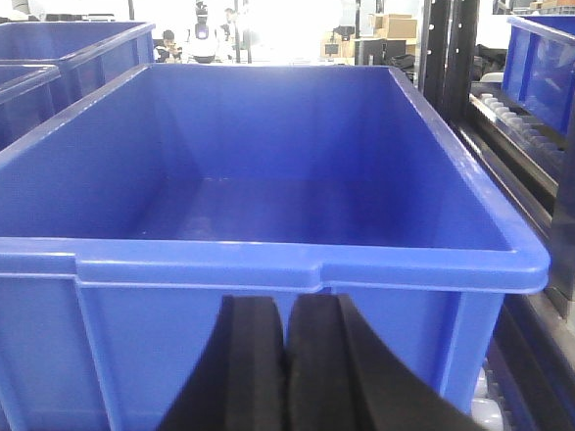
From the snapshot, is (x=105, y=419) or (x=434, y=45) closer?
(x=105, y=419)

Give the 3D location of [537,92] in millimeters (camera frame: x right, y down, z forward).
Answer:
(493, -243, 962)

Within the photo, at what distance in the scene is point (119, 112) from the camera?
54.7cm

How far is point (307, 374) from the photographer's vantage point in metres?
0.084

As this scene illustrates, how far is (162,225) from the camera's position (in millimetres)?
595

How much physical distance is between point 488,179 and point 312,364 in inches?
11.02

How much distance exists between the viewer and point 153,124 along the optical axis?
2.151ft

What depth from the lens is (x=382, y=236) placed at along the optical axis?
22.40 inches

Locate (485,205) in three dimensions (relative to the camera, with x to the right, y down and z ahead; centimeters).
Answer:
(12.0, -0.6, 29.8)

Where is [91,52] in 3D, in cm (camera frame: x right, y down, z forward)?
(-30.8, -25.7, 76.1)

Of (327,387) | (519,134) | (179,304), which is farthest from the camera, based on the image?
(519,134)

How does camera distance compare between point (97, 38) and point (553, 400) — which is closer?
point (553, 400)

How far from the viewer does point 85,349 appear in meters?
0.292

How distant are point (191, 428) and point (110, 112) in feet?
1.658

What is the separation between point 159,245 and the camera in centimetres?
25.8

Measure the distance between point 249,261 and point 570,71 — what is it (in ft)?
2.647

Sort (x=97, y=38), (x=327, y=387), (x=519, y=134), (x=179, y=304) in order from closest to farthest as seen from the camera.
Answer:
(x=327, y=387) < (x=179, y=304) < (x=519, y=134) < (x=97, y=38)

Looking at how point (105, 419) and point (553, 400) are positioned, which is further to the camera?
point (553, 400)

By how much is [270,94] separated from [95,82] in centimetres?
31.7

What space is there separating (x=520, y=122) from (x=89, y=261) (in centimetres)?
92.4

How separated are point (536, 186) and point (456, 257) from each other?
0.562 meters

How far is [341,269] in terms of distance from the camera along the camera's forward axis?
0.822 feet

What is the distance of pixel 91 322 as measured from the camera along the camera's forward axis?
27.7cm
